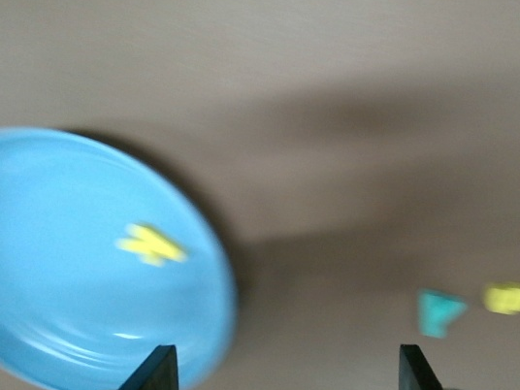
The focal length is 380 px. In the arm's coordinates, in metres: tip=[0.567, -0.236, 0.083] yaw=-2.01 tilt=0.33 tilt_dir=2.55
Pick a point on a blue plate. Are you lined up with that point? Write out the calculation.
Blue plate: at (114, 269)
Where the gripper would land: (304, 251)
Offset right in the image ≈ -0.127 m
Offset up in the image ≈ -0.010 m
Image right, in the arm's axes = (cos(yaw), sin(yaw)) = (cos(-2.01), sin(-2.01)) = (-0.425, -0.905)
Image up, in the arm's axes = (-sin(yaw), cos(yaw)) = (0.905, -0.425)
Move = offset right × image right + offset up × image up = -0.127 × (-0.425, -0.905) + (-0.010) × (0.905, -0.425) = (0.045, 0.119) m
Goal = tip + move = (0.567, -0.236) + (0.045, 0.119) = (0.612, -0.117) m
Distance to move = √(0.045² + 0.119²) = 0.127 m
Lined up (within 0.02 m)? 0.127 ≥ 0.02, so no
